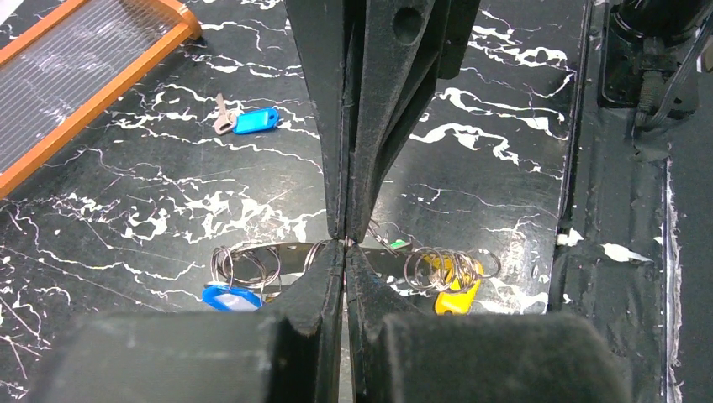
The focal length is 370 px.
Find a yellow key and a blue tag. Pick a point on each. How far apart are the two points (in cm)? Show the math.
Yellow key: pixel (454, 304), depth ≈ 25.5 cm
Blue tag: pixel (256, 121), depth ≈ 34.5 cm
Offset across the image ≈ 22.1 cm
Depth offset = 34.5 - 25.5 = 9.0 cm
Distance = √(offset across the image² + depth offset²) = √(22.1² + 9.0²) = 23.9 cm
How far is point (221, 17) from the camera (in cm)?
42.6
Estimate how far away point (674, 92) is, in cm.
29.3
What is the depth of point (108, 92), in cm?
36.2
